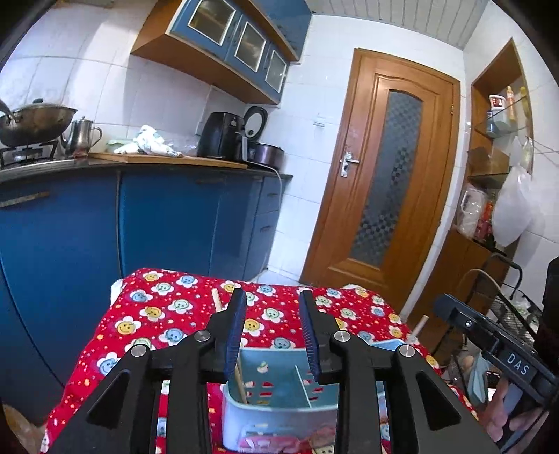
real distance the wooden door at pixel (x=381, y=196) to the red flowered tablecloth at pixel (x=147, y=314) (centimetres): 144.1
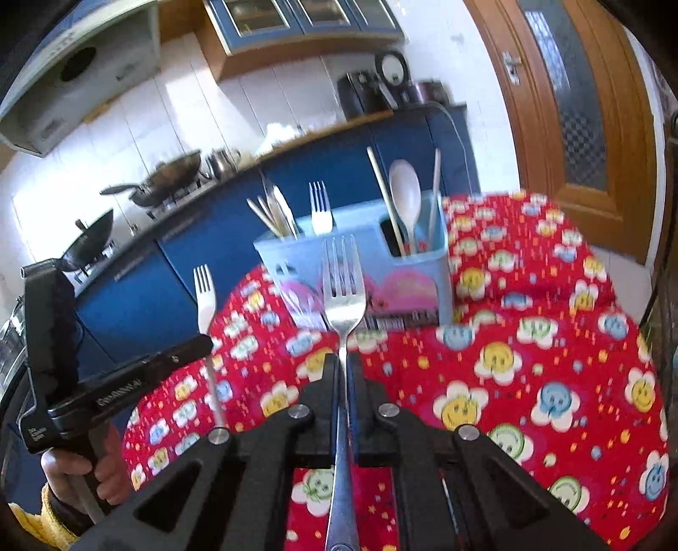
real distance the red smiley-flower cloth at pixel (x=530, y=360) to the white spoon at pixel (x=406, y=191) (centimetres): 18.1
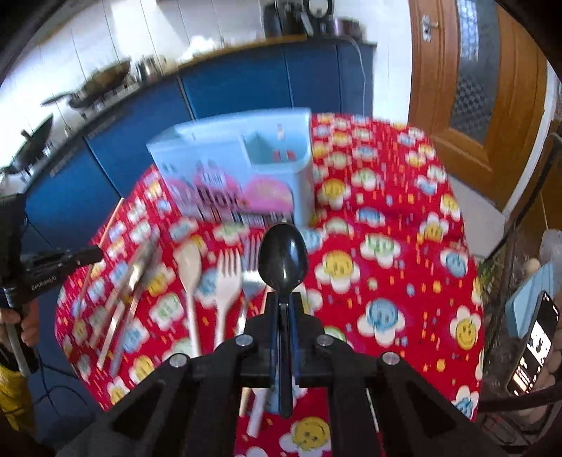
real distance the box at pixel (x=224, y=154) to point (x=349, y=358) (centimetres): 18.4
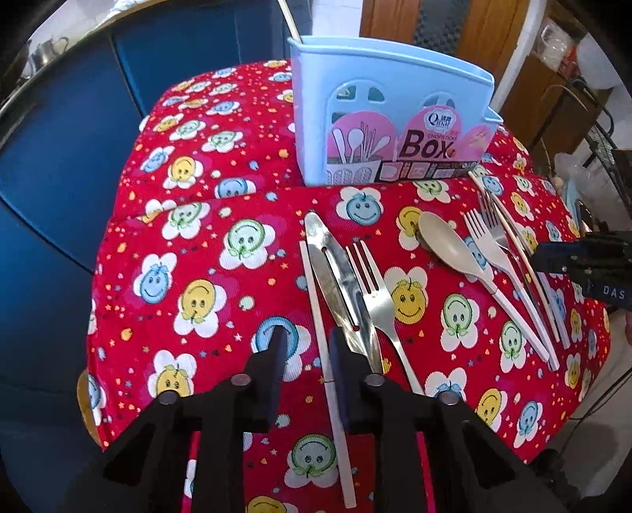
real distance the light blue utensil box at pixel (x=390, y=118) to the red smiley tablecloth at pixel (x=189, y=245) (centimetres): 16.5
